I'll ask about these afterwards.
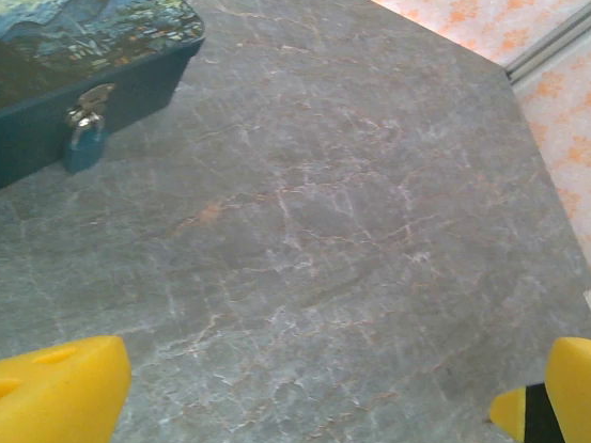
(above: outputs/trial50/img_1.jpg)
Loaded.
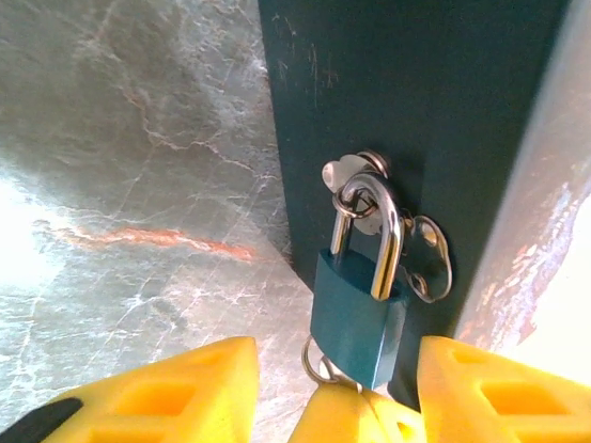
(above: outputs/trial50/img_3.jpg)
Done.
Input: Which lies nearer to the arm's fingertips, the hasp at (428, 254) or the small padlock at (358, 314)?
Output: small padlock
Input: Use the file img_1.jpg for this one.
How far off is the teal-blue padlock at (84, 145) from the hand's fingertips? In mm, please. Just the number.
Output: 214
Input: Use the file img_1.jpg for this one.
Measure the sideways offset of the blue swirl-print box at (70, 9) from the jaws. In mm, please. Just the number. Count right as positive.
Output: -137
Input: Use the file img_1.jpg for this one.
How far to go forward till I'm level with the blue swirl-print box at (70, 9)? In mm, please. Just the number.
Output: 163
